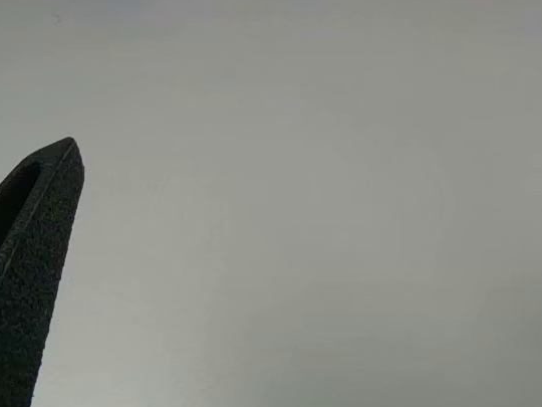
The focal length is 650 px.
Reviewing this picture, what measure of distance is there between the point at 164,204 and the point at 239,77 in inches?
4.28

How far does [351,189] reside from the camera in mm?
312

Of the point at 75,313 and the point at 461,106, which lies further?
the point at 461,106

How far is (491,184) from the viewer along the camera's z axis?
1.018 feet

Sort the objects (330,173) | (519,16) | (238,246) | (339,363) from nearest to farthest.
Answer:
(339,363)
(238,246)
(330,173)
(519,16)

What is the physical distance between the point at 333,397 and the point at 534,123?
195 millimetres

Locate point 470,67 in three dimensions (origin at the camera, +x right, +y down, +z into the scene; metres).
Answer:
(0.119, -0.081, 0.379)

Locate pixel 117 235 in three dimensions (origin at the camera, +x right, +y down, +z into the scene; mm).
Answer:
(-70, 14, 300)

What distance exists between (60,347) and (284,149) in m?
0.14

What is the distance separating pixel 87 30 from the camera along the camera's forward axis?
0.43 metres

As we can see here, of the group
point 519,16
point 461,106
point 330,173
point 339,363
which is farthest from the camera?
point 519,16

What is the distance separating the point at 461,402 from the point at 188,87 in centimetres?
23.3

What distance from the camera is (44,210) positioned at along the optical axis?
0.335 ft

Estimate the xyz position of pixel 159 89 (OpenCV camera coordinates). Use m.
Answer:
(-0.065, -0.067, 0.379)

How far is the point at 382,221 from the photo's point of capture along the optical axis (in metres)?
0.30

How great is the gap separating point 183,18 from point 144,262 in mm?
212

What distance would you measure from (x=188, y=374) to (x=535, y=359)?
13.1cm

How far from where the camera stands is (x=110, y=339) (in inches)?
10.25

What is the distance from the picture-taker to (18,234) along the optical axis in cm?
9.4

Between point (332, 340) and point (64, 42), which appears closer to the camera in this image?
point (332, 340)

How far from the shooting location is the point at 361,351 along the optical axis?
24.9 cm

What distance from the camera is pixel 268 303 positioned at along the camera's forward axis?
0.27 metres

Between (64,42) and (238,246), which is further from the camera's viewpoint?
(64,42)
